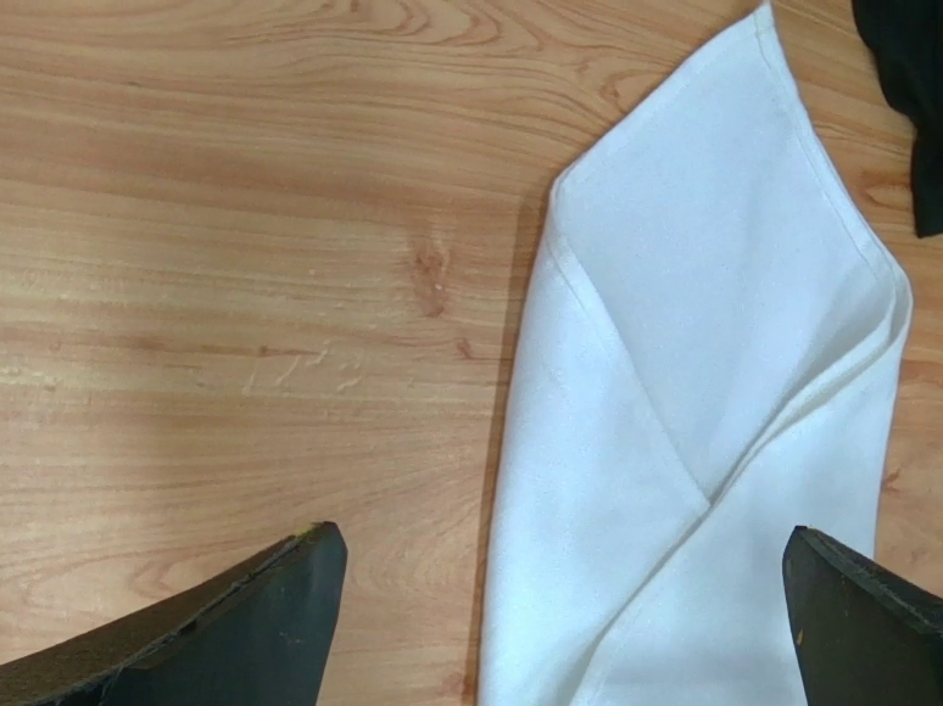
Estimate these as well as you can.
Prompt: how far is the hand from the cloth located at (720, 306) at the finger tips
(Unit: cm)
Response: 25.2 cm.

